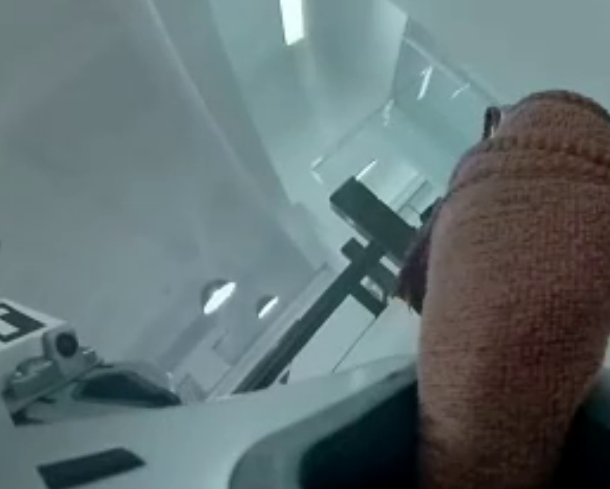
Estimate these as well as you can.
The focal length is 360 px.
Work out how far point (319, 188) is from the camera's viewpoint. 419 cm
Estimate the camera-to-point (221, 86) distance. 183 cm
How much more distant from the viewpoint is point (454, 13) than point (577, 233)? 23 cm
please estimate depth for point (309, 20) 321 cm
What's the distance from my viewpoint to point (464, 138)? 348 cm
